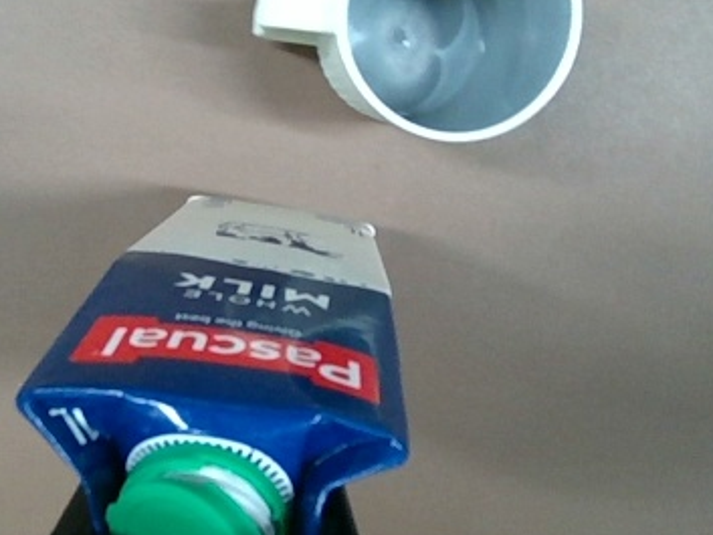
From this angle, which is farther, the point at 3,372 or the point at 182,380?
the point at 3,372

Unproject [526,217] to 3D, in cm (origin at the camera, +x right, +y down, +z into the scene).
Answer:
(7.9, -2.4, 38.1)

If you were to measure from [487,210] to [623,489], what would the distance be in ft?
0.538

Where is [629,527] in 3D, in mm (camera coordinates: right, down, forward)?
(139, 134, 426)

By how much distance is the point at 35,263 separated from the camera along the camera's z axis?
0.352 m

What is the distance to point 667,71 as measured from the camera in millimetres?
376

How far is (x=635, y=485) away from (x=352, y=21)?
27.3 centimetres

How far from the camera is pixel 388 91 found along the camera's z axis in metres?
0.358

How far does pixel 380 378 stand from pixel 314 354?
0.041 feet

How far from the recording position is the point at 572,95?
1.220ft

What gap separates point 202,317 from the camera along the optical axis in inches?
5.73

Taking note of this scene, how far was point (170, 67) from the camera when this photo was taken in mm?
343

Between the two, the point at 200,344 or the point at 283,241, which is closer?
the point at 200,344

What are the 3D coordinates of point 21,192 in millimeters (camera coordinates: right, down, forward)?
(-154, -34, 344)

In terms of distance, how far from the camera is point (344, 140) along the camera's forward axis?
14.21 inches

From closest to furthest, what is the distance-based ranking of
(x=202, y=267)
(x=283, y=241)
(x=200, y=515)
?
(x=200, y=515)
(x=202, y=267)
(x=283, y=241)

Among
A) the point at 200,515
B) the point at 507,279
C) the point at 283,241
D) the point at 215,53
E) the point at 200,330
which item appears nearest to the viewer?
the point at 200,515

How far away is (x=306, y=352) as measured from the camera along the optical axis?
5.52 inches

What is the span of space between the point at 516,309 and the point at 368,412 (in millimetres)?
275

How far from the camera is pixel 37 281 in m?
0.354

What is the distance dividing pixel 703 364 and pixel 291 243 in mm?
289

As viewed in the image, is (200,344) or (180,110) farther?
(180,110)

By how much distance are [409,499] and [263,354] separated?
0.291 m
